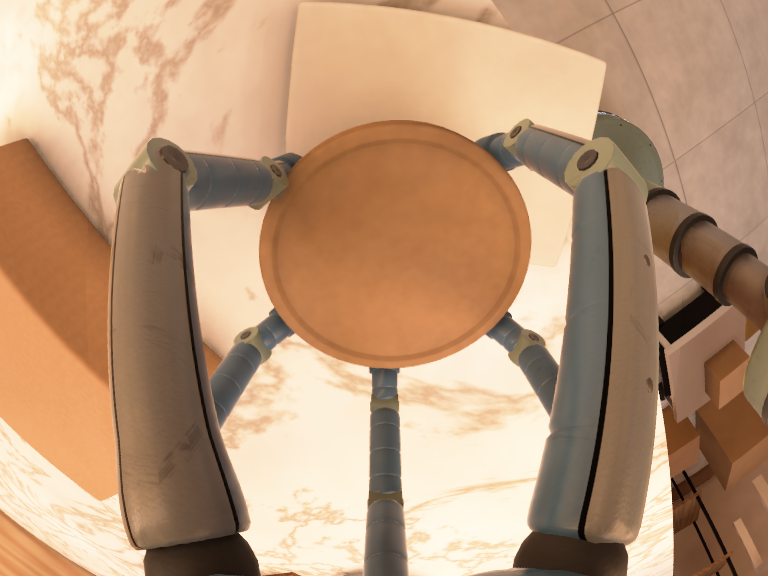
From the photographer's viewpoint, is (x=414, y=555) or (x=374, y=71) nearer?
(x=374, y=71)

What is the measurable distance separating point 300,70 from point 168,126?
0.344 ft

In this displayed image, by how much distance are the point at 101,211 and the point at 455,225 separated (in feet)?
0.885

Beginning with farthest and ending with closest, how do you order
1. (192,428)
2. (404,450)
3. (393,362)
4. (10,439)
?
(10,439)
(404,450)
(393,362)
(192,428)

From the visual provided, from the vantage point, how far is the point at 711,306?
1.344 metres

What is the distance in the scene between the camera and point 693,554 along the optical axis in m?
1.810

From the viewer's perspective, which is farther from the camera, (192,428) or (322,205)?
(322,205)

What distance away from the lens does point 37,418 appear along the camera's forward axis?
0.712ft

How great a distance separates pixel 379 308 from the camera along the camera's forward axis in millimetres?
151

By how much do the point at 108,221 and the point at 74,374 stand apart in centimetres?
12.2

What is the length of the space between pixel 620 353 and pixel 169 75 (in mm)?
271

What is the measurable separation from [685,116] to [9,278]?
5.713 feet

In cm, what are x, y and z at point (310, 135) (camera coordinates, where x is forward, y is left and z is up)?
(19.5, 4.1, 8.4)

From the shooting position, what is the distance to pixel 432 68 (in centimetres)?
17.8

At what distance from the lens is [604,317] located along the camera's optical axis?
0.046 m

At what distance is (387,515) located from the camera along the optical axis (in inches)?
4.84

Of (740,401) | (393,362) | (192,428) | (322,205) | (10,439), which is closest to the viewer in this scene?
(192,428)

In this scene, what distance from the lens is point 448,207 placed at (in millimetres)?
130

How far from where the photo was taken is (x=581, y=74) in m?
0.175

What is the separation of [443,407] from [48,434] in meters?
0.370

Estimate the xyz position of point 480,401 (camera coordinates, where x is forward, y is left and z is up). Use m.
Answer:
(0.329, -0.088, -0.104)

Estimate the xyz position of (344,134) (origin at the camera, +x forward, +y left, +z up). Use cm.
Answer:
(11.3, 1.3, 4.9)

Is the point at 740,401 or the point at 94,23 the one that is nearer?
the point at 94,23
